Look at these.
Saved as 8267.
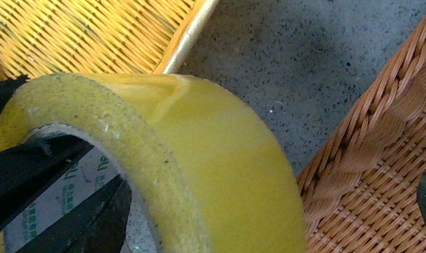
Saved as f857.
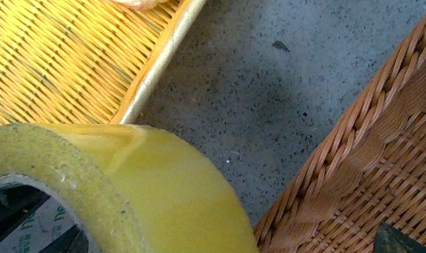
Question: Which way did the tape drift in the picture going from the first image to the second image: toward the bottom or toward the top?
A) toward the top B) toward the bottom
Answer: B

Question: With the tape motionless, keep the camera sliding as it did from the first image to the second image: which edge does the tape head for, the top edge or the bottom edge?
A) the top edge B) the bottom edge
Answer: B

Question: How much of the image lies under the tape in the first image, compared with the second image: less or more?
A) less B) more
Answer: B

